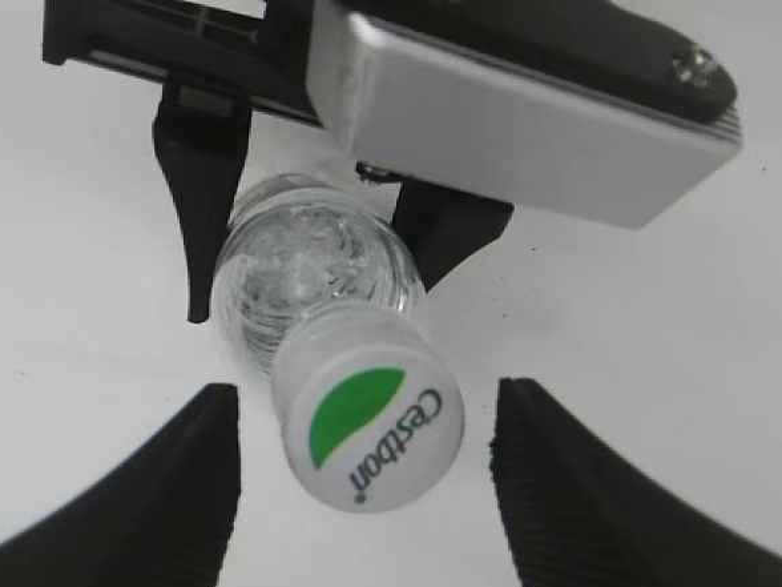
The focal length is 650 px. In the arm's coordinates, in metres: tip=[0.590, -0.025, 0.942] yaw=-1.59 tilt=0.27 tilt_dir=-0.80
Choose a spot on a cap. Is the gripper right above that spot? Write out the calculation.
Cap: pixel (370, 426)
Going straight down, the gripper lands at: (371, 432)
Error right in the picture ≈ -0.001 m
Error up in the picture ≈ 0.003 m
Picture right, in the arm's axes = (cos(yaw), sin(yaw)) = (cos(-1.59), sin(-1.59)) = (-0.019, -1.000)
Picture up, in the arm's axes = (-sin(yaw), cos(yaw)) = (1.000, -0.019)
Move = error right × picture right + error up × picture up = -0.001 × (-0.019, -1.000) + 0.003 × (1.000, -0.019) = (0.003, 0.001) m
Goal = tip + move = (0.590, -0.025) + (0.003, 0.001) = (0.593, -0.024) m
Distance to move = √(0.003² + 0.001²) = 0.003 m
Lined up (within 0.02 m)? 0.003 < 0.02, so yes
